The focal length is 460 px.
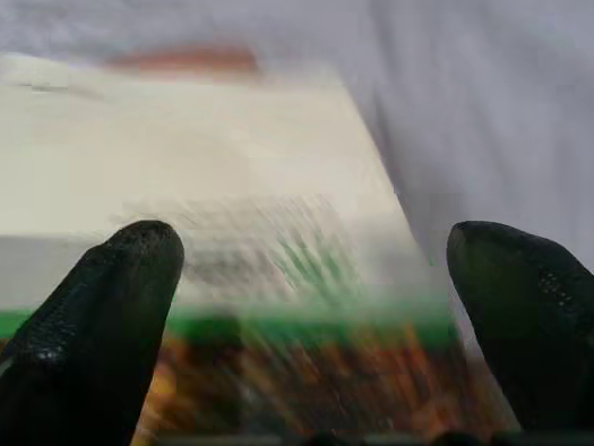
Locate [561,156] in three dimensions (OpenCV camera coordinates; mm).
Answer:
(124, -31, 216)

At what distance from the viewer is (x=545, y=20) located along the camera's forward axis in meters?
0.271

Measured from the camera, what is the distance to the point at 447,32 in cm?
30.3

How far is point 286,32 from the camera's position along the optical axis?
38.6cm

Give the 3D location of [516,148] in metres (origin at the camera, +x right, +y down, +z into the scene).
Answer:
(0.110, -0.037, 0.231)

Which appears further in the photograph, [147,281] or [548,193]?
[548,193]

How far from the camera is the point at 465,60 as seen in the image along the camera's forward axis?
282mm

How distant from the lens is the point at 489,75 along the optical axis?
0.878 feet

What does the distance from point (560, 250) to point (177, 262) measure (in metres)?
0.076

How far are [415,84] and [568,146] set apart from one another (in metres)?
0.102

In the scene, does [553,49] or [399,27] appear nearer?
[553,49]

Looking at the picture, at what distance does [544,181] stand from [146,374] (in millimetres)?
195

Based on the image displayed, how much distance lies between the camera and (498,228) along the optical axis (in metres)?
0.092

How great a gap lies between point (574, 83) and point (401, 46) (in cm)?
11.6

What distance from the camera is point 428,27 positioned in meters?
0.314

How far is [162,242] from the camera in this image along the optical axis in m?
0.092
